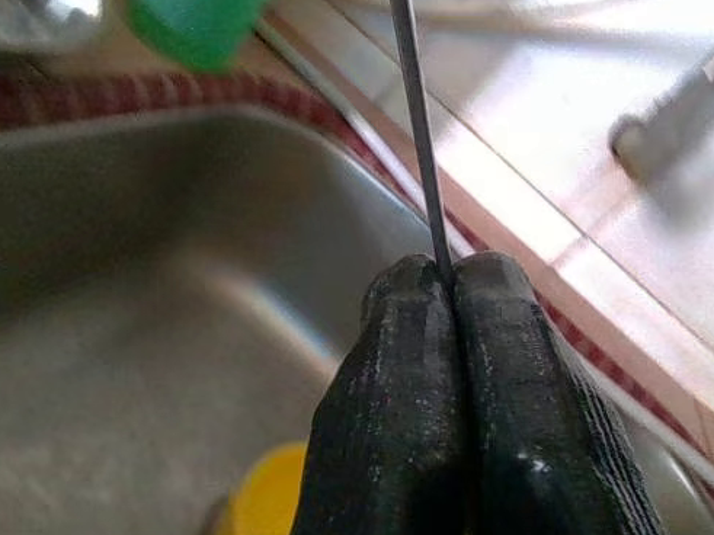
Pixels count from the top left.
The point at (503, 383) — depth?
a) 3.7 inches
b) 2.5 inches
b)
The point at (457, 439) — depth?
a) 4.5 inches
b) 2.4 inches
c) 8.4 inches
b)
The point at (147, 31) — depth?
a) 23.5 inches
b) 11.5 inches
b)
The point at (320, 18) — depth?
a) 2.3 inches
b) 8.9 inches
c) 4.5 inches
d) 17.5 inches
d)
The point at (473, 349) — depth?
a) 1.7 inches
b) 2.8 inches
b)
